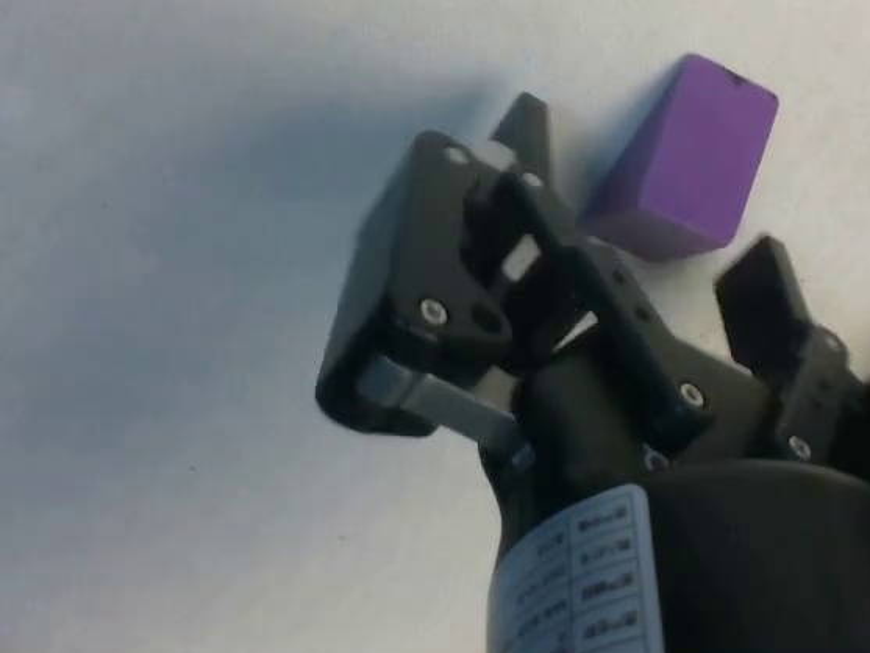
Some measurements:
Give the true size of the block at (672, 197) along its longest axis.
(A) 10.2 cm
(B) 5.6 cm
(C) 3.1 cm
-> B
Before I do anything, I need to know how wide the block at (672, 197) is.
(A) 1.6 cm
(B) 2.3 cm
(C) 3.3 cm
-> C
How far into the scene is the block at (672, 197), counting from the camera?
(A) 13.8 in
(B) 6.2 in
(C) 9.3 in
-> C
